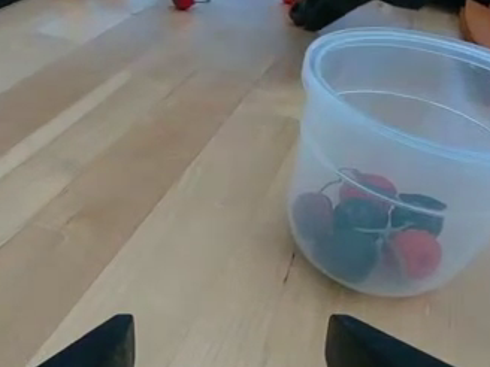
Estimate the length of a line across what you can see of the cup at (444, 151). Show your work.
True span ~ 11.8 cm
Edges: (430, 288), (457, 41)
Apparent span = sqrt((457 - 430)**2 + (288 - 41)**2) = 248 px
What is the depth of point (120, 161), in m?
0.289
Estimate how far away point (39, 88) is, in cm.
34.4
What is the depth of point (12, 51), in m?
0.386
